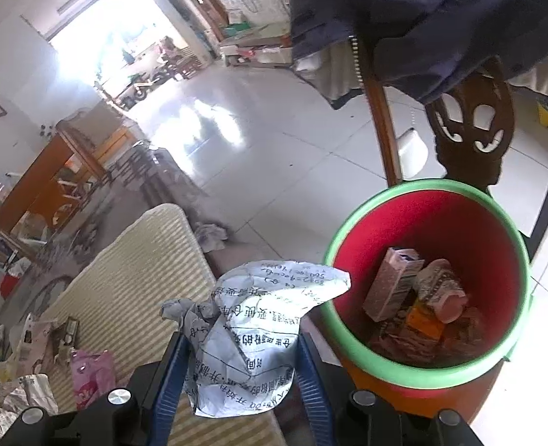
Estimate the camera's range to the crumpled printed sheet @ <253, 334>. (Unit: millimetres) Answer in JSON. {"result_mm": 103}
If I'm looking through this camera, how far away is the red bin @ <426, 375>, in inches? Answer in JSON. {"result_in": 8.1}
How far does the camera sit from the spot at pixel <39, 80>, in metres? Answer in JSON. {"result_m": 2.375}
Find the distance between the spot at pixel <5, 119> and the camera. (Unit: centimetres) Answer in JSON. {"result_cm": 191.9}
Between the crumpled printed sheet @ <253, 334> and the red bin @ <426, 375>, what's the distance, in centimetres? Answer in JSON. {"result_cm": 19.1}
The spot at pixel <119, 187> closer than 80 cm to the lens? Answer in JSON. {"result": true}
